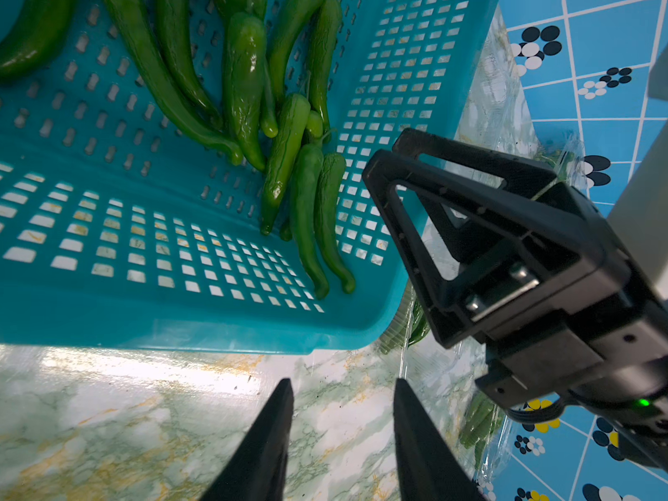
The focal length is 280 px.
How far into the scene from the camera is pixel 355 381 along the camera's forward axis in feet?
1.174

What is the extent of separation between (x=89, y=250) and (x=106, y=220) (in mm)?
28

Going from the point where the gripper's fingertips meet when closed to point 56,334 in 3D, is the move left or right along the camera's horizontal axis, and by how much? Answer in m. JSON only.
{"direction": "left", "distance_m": 0.093}

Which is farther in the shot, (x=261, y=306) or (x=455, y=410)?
(x=455, y=410)

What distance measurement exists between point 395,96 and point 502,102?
0.341 m

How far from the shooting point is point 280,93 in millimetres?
213

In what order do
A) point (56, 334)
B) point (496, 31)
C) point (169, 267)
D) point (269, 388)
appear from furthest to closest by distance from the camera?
point (496, 31), point (269, 388), point (169, 267), point (56, 334)

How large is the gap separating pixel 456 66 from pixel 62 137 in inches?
10.27

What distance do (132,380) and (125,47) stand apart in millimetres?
200

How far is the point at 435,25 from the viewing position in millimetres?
226

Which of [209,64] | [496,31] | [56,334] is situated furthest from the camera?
[496,31]

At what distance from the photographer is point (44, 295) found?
93 millimetres

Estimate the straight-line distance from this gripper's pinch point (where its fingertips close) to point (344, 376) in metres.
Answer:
0.262

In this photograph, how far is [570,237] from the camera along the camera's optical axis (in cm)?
8.9

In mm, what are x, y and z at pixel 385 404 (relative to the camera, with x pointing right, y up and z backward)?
(75, -206, -411)

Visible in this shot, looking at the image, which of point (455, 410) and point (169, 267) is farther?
point (455, 410)

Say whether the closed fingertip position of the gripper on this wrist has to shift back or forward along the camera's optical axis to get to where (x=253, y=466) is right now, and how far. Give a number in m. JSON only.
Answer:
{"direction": "back", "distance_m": 0.034}

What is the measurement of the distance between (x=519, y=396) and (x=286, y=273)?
14.6 cm

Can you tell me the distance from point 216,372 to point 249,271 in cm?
11.3

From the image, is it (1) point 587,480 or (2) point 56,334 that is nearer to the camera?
(2) point 56,334

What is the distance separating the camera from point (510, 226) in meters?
0.102

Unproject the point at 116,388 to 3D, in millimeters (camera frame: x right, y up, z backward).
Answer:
(-146, -86, -194)

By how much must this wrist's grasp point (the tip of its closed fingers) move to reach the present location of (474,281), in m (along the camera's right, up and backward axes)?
(0.057, 0.034, -0.018)

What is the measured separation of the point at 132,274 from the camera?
120 millimetres

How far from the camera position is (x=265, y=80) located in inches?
7.35

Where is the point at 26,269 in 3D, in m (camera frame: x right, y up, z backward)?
(-0.103, -0.006, -0.095)

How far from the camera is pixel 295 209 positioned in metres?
0.209
